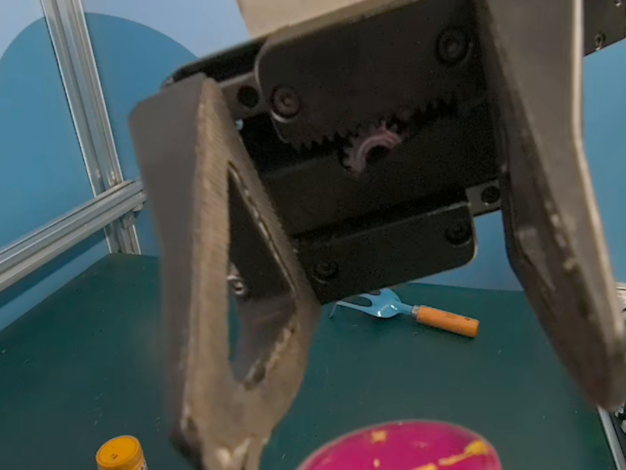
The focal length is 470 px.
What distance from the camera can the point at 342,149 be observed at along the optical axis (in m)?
0.13

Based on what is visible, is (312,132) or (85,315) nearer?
(312,132)

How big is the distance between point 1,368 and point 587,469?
61.1 centimetres

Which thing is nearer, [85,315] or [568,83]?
[568,83]

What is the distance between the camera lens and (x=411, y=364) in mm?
523

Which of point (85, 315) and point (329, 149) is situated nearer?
point (329, 149)

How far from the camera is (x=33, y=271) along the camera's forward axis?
0.63 meters

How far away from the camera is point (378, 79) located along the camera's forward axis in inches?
4.53

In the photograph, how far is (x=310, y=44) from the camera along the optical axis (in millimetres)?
117

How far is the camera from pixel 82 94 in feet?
2.38

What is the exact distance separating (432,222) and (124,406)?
0.46 meters

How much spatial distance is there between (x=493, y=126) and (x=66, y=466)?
463 mm

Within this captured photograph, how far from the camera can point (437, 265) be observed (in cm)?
13.2

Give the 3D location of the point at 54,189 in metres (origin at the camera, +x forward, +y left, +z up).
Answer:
(0.709, 0.335, 0.052)

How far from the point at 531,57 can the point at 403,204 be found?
1.96 inches

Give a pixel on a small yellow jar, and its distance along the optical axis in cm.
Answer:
(121,464), 39.6 cm

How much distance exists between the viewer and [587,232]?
0.07 metres

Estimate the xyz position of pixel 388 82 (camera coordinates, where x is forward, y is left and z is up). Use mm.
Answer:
(115, -19, 33)
